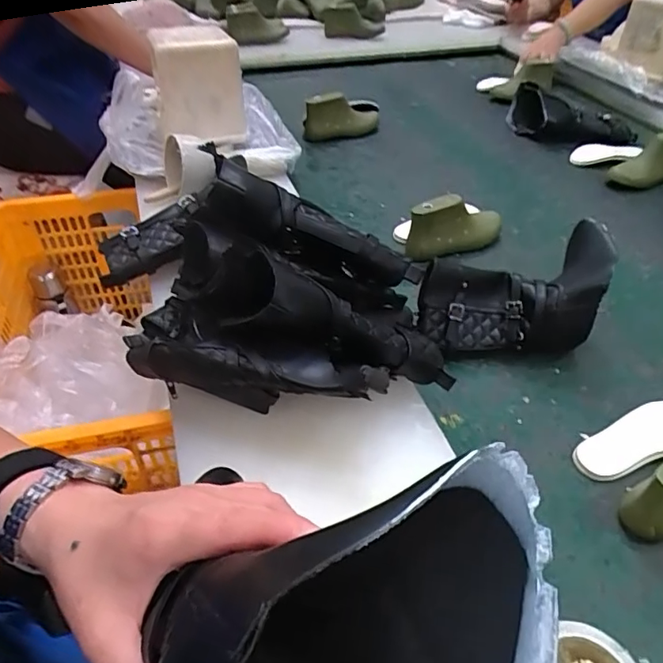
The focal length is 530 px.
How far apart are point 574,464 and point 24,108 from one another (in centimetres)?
119.2

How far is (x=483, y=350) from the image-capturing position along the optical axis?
2.115 ft

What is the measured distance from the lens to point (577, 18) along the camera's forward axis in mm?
1441

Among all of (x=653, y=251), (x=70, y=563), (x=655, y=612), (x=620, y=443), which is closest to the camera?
(x=70, y=563)

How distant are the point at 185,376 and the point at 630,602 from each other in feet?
1.41

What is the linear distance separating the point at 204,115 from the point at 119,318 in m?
0.50

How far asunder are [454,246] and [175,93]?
532 millimetres

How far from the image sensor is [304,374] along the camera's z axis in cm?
44.4

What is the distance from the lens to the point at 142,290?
3.798 feet

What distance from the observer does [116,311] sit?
1158 mm

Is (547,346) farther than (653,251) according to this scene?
No

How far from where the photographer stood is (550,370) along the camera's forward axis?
639 millimetres

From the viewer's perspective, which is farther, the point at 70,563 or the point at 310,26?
the point at 310,26

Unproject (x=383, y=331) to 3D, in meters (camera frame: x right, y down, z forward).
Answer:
(0.048, 0.000, 0.489)

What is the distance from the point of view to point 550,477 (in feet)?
1.72

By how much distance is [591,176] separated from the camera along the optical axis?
1.00 m

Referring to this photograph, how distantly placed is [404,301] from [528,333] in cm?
16.6

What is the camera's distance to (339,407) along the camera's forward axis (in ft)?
1.73

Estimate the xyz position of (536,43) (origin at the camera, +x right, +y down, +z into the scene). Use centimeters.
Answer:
(55.0, -77.3, 141.3)

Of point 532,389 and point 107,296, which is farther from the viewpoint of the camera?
point 107,296

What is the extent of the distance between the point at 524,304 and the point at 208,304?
367 millimetres

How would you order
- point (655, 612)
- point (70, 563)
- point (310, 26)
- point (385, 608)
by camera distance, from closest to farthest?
point (385, 608) < point (70, 563) < point (655, 612) < point (310, 26)

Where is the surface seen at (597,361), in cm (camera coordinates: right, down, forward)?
(32.5, 3.6, 64.4)
